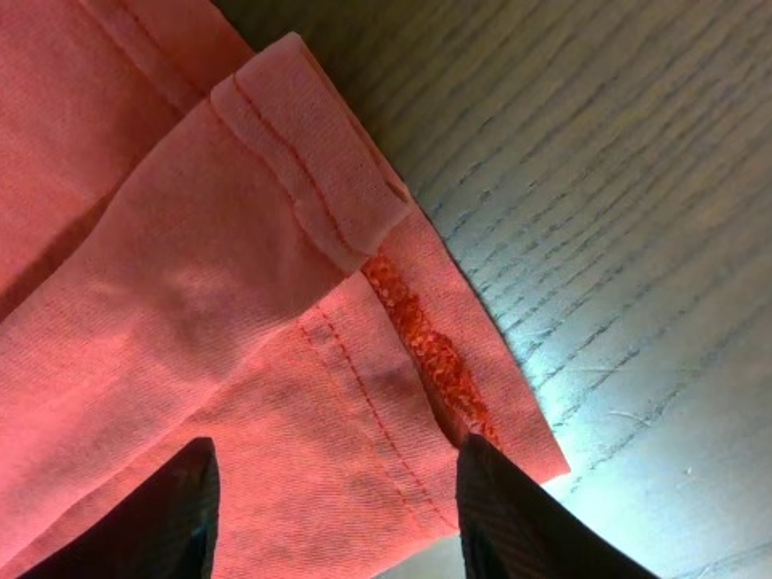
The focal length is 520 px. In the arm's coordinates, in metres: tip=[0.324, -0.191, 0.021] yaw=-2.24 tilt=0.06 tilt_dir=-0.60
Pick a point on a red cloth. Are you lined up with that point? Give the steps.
Red cloth: pixel (20, 391)
Going straight down, the gripper lands at: (335, 386)
Offset right in the picture ≈ -0.073 m
Offset up in the picture ≈ -0.001 m
Picture right, in the arm's axes = (cos(yaw), sin(yaw)) = (cos(-2.24), sin(-2.24)) = (-0.620, -0.784)
Picture up, in the arm's axes = (-sin(yaw), cos(yaw)) = (0.784, -0.620)
Move = offset right * picture right + offset up * picture up = -0.073 * (-0.620, -0.784) + (-0.001) * (0.784, -0.620) = (0.044, 0.058) m
Target = tip + move = (0.324, -0.191) + (0.044, 0.058) = (0.368, -0.133) m
Distance to move = sqrt(0.044^2 + 0.058^2) = 0.073 m
Lined up (within 0.02 m)? 0.073 >= 0.02, so no
